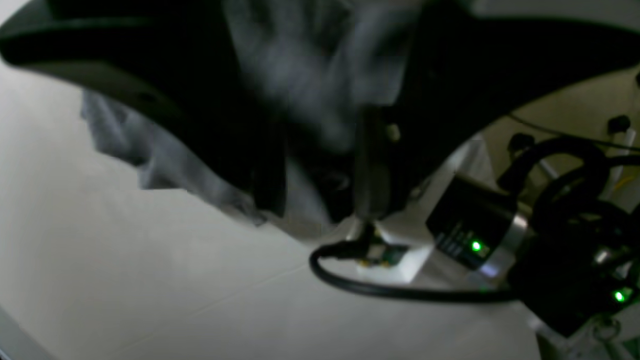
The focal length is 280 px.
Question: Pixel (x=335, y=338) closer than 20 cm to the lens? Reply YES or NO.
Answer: NO

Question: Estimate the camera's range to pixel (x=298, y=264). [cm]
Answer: approximately 32 cm

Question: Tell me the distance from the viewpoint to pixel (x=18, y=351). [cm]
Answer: approximately 35 cm

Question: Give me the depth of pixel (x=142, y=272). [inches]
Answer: approximately 12 in

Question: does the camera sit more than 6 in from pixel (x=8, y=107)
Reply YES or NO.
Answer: YES

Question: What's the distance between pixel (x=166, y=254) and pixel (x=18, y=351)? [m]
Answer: approximately 0.28 m

